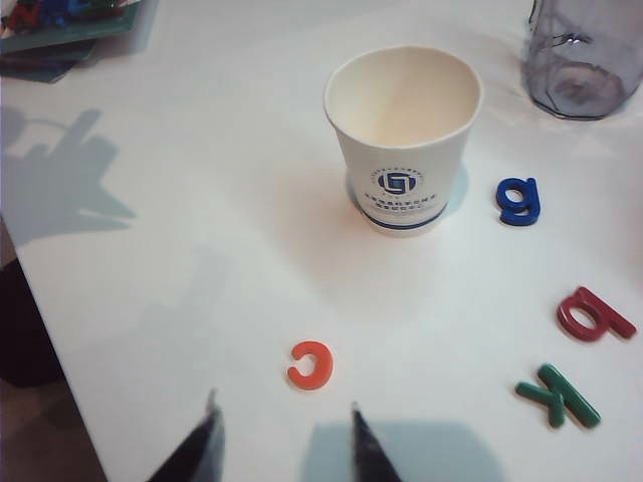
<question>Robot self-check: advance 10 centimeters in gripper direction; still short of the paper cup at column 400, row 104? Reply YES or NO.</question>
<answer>YES.</answer>
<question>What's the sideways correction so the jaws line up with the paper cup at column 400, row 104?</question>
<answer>Right: 4.6 centimeters.</answer>
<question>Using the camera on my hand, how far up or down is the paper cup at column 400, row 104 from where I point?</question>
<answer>Up: 1.2 centimeters.</answer>
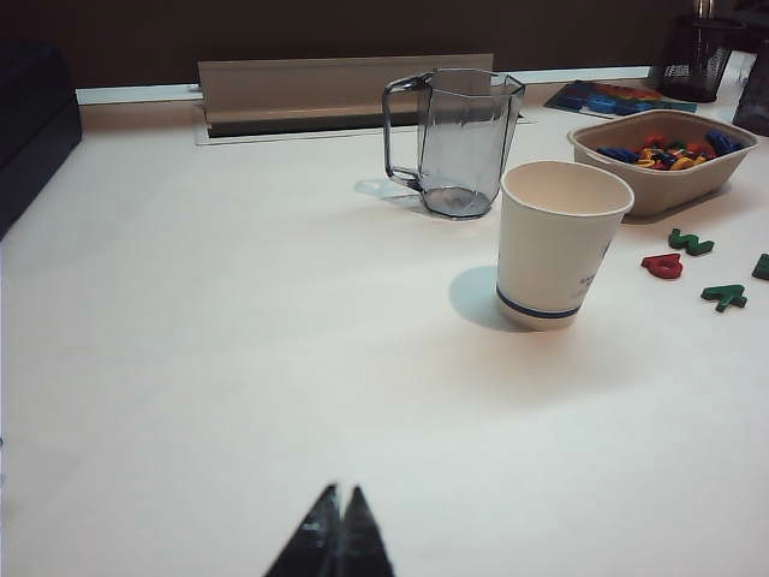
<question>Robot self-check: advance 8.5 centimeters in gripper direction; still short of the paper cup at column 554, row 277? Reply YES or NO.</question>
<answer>YES.</answer>
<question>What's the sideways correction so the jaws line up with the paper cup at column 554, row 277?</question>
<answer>Right: 9.8 centimeters.</answer>
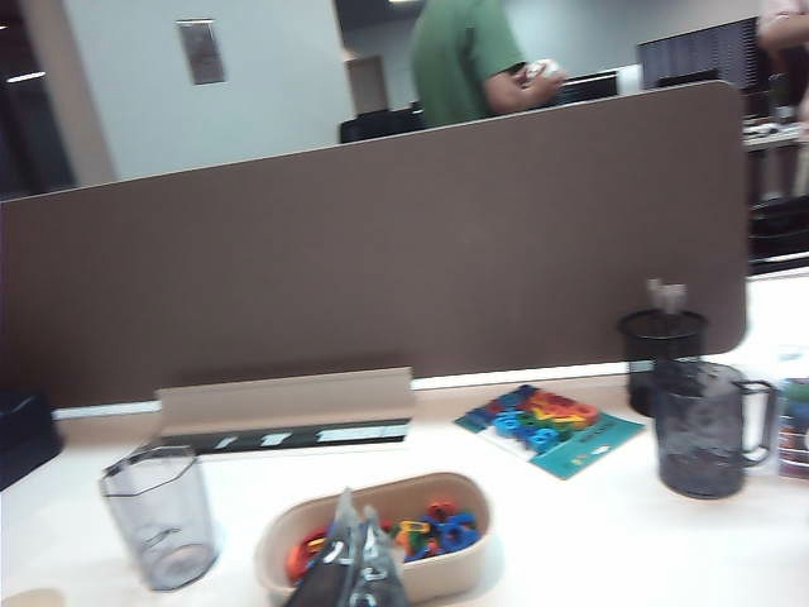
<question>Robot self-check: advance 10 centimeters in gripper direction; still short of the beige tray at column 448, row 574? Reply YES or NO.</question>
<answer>YES.</answer>
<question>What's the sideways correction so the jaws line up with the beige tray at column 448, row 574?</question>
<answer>Right: 3.2 centimeters.</answer>
